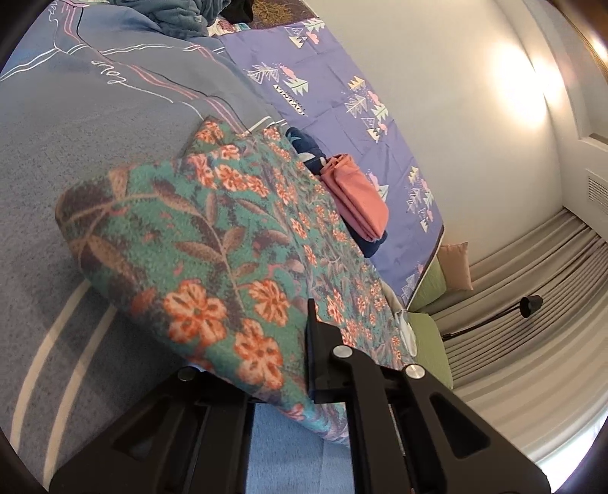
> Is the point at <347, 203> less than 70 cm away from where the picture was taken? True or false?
true
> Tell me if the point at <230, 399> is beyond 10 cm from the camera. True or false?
false
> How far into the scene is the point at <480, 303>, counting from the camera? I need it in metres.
Maybe 1.231 m.
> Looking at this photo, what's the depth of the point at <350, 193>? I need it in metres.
Looks like 0.483 m.
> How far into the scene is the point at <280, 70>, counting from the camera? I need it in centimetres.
About 70.6 cm.
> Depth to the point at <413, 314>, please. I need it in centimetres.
129.1 cm from the camera.
